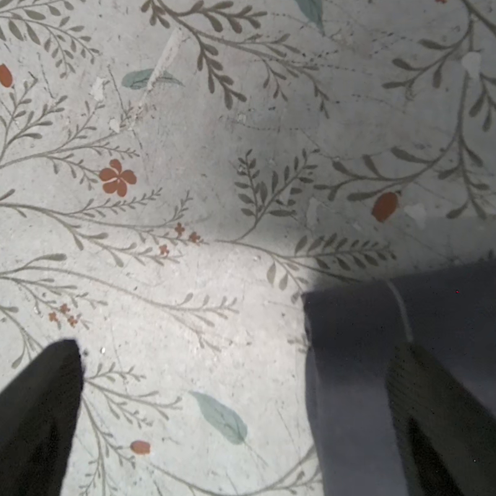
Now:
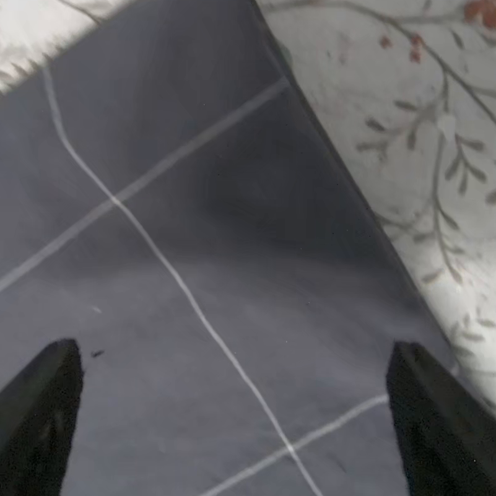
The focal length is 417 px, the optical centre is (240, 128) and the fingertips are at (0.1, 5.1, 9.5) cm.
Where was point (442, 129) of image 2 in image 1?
[467, 67]
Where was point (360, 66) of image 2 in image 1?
[388, 6]
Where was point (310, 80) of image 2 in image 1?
[338, 21]
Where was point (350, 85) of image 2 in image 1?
[378, 24]
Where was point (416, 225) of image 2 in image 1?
[441, 161]
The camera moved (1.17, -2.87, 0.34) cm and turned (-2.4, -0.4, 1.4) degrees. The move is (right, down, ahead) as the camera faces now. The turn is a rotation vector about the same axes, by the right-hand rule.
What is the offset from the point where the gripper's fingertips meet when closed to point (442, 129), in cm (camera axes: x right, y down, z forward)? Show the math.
In image 1: (467, 67)
Lens distortion: small
Corrected for the turn = (467, 67) rotated by (2.4, 0.4, -1.4) degrees = (471, 43)
Disparity in y = 43 − 129 = -86 px
Pixels from centre = 43 − 128 = -85 px
Depth = (focal length × move down − pixels from centre × move ahead) / disparity = (417 × (-2.87) − (-85) × 0.34) / (-86) = (-1196.79 − (-28.9)) / (-86) = -1167.89 / (-86) = 13.6 cm
Right of the camera = (x − centre x) × depth / focal length = (442 − 240) × 13.6 / 417 = 6.6 cm
Down from the camera = (y − centre y) × depth / focal length = (129 − 128) × 13.6 / 417 = 0.0 cm
Offset = (right, down, depth) − fingertips = (6.6, 0.0, 13.6) − (0.1, 5.1, 9.5) = (6.5, -5.1, 4.1) cm
Is that point where the fingertips would close? no
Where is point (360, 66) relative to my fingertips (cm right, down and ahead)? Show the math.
In image 1: (388, 6)
Lens distortion: small
Corrected for the turn = (388, 6) rotated by (2.4, 0.4, -1.4) degrees = (390, -17)
Disparity in y = -17 − 66 = -83 px
Pixels from centre = -17 − 128 = -145 px
Depth = (focal length × move down − pixels from centre × move ahead) / disparity = (417 × (-2.87) − (-145) × 0.34) / (-83) = (-1196.79 − (-49.3)) / (-83) = -1147.49 / (-83) = 13.8 cm
Right of the camera ≈ 4.0 cm
Down from the camera ≈ -1.9 cm
Offset = (right, down, depth) − fingertips = (4.0, -1.9, 13.8) − (0.1, 5.1, 9.5) = (3.9, -7.0, 4.3) cm
Is that point where the fingertips would close? no
